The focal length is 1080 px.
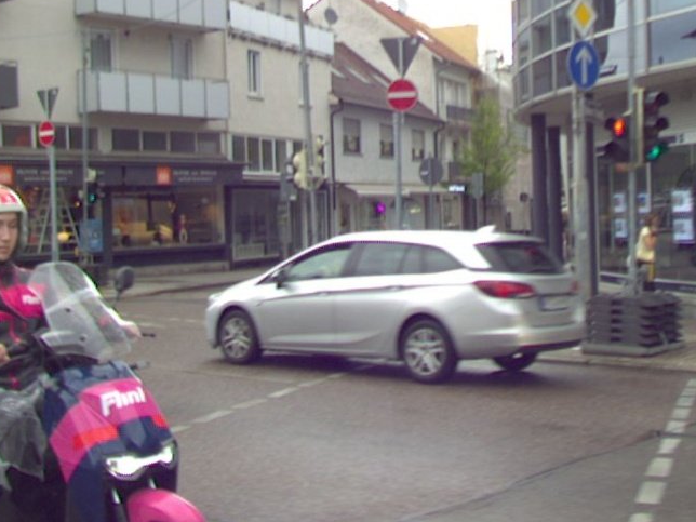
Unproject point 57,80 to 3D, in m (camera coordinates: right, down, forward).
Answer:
(-8.26, -5.01, 30.55)

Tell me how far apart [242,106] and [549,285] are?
27.6 m

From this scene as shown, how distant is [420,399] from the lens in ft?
32.9

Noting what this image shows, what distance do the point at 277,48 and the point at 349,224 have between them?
41.6 ft

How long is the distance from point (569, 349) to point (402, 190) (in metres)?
39.8

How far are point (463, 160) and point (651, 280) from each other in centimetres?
4072

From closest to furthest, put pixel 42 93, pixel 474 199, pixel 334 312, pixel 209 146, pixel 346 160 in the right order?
pixel 334 312
pixel 42 93
pixel 209 146
pixel 346 160
pixel 474 199

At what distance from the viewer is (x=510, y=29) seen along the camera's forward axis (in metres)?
22.2

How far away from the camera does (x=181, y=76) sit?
3445cm

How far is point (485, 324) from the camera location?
10.1 metres

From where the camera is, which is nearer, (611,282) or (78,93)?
(611,282)

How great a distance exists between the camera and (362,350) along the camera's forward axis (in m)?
11.0

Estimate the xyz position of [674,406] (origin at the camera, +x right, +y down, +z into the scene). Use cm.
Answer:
(280, 121, 926)

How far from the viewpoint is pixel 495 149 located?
51520 mm

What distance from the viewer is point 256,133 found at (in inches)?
1464

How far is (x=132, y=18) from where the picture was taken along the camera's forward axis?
102 feet

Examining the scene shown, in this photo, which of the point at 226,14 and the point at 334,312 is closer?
the point at 334,312

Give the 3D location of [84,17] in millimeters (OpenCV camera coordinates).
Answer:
(-7512, -6761, 30563)

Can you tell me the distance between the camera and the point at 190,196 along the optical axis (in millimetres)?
36702

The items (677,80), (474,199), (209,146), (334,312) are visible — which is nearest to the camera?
(334,312)

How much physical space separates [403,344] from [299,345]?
4.47ft

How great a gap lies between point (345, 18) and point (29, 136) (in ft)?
93.5
